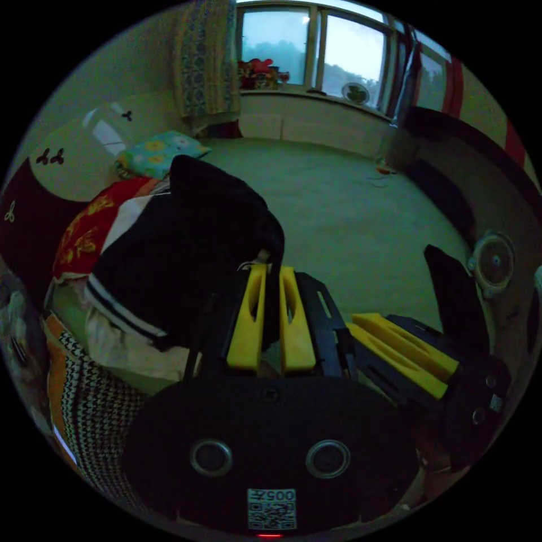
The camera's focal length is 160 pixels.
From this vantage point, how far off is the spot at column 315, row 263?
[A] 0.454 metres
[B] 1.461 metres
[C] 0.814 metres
A
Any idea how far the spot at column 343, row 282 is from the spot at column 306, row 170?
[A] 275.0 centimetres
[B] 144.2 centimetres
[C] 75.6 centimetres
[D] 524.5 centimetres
C
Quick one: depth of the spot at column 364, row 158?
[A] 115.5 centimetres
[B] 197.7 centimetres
A
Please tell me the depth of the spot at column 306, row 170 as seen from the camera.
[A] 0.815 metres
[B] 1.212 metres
A
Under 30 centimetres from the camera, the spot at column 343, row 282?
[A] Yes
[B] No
B
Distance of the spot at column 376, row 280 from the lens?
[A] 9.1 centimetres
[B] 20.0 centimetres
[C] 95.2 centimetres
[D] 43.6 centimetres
D
